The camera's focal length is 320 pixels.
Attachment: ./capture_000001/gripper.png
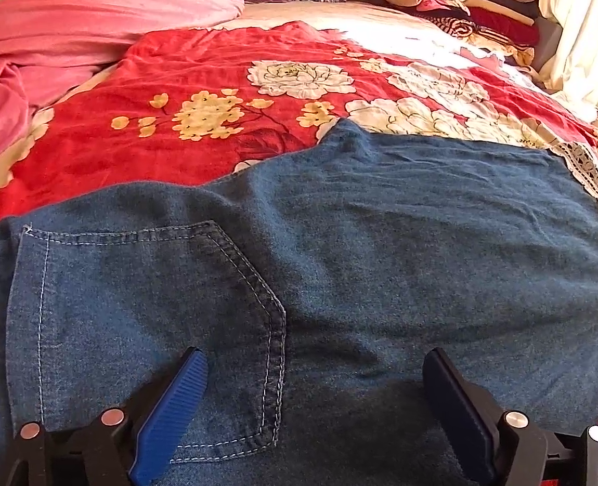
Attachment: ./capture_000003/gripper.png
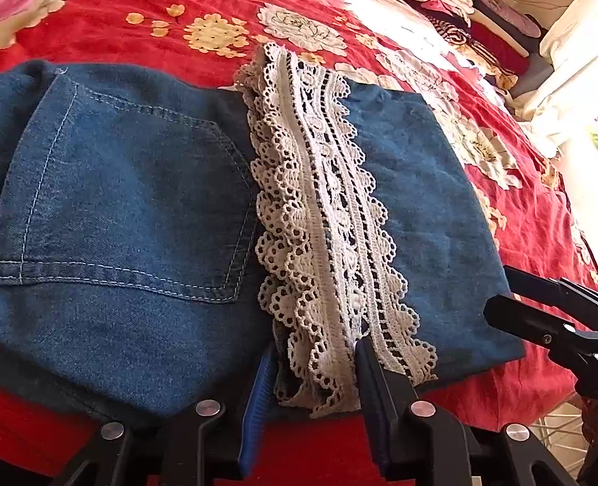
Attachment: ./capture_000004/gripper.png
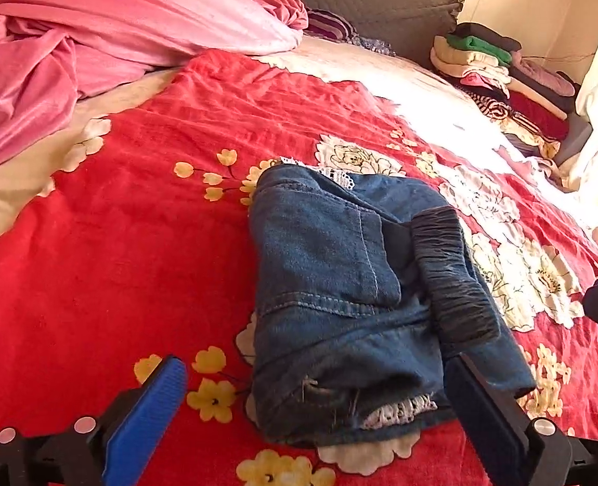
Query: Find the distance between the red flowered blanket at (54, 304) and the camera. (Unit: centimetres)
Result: 14.9
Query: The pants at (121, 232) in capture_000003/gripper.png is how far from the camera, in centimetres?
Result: 10.0
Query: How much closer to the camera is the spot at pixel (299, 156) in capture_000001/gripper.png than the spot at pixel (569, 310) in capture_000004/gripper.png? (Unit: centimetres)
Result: 9.1
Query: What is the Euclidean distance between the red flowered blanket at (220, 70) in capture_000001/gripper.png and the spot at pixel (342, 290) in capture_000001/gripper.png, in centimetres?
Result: 28.9
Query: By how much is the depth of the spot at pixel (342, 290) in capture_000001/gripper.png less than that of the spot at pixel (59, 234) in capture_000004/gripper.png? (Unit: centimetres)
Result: 6.2
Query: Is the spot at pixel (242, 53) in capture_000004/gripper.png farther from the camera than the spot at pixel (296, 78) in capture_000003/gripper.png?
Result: yep
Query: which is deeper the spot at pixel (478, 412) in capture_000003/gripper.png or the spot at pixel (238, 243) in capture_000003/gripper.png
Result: spot at pixel (478, 412) in capture_000003/gripper.png
